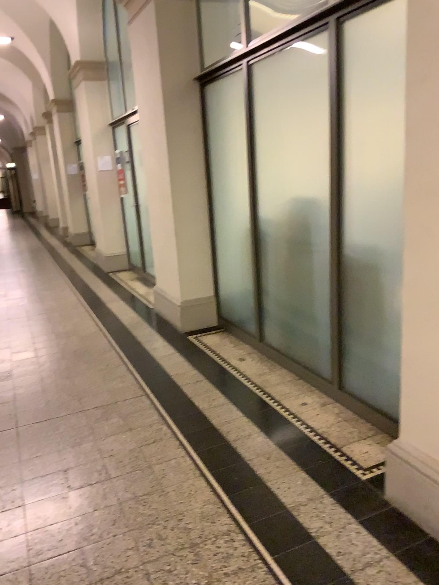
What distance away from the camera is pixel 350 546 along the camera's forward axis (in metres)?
1.86

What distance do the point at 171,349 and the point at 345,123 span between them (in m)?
2.30

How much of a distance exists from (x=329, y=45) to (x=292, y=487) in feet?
7.28

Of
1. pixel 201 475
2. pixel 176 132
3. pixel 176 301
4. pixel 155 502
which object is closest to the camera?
pixel 155 502

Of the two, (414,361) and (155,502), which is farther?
(155,502)

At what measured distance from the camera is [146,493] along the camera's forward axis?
224 centimetres

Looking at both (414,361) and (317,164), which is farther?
(317,164)

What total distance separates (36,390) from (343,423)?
2.09 m

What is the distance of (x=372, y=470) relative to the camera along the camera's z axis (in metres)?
2.29

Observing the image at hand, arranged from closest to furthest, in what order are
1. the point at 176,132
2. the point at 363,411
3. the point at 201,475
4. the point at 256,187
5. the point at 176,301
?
the point at 201,475, the point at 363,411, the point at 256,187, the point at 176,132, the point at 176,301

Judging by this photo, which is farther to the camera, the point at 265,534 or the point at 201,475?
the point at 201,475

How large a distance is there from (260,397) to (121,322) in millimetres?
2172

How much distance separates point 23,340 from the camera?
14.6 feet

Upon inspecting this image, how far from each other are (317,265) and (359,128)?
0.83 meters

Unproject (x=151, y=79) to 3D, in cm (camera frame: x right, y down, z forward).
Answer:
(-57, -172, 407)

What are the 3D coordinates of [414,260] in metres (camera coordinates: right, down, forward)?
(0.71, -0.09, 1.77)

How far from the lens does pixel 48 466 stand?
98.5 inches

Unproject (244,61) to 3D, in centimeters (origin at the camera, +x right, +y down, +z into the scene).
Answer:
(18, -155, 336)

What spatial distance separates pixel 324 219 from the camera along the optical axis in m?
2.78

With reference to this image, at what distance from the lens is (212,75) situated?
12.7ft

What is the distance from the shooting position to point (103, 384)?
3.47 meters

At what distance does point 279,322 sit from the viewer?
3561 millimetres

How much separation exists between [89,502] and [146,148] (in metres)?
3.08
